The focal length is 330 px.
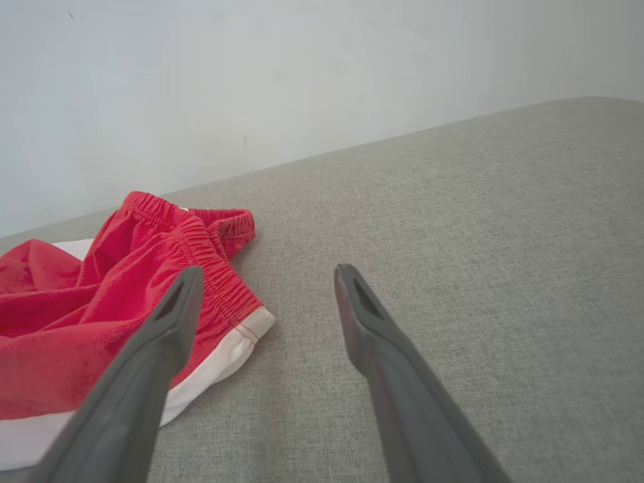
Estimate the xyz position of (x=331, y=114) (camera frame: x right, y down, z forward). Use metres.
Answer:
(0.015, -0.207, 0.557)

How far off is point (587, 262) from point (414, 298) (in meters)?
0.094

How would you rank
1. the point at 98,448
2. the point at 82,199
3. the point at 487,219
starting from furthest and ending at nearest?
1. the point at 82,199
2. the point at 487,219
3. the point at 98,448

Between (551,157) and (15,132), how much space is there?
802 millimetres

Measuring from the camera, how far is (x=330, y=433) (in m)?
0.142

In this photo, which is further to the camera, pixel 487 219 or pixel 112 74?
pixel 112 74

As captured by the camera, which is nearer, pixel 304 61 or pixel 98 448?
pixel 98 448

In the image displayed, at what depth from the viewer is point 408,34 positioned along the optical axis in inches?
19.86

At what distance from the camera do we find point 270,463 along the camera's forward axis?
5.35 inches

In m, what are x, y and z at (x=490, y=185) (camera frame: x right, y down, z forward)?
(0.128, -0.042, 0.269)

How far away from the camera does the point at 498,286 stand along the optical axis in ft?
0.618

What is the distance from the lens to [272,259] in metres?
0.243

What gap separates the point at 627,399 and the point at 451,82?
0.512 meters

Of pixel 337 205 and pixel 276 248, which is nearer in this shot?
pixel 276 248

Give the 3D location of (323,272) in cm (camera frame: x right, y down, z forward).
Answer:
(0.1, 2.1, 22.1)

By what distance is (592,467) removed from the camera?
0.391 feet

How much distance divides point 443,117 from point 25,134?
73.6 cm

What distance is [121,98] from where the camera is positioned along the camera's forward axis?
1.725 ft

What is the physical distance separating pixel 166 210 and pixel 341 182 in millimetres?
171

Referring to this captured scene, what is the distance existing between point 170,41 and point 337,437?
575 millimetres

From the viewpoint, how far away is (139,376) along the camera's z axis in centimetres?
6.5

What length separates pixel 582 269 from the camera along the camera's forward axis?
18.8 centimetres

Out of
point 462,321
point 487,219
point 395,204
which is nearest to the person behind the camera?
point 462,321
